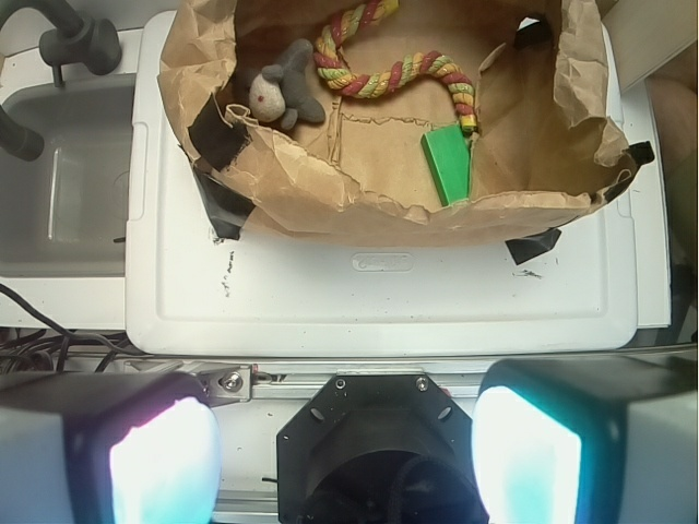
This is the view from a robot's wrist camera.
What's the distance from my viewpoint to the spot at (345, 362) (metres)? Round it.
Depth: 0.27 metres.

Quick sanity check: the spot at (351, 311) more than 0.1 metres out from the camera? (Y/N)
Y

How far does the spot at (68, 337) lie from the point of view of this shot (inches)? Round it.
Depth: 12 inches.

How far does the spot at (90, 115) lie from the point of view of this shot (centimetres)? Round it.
Close to 34 centimetres.

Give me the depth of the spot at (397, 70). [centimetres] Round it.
It's about 27 centimetres away.

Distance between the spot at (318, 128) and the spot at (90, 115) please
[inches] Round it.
Straight line: 10 inches.

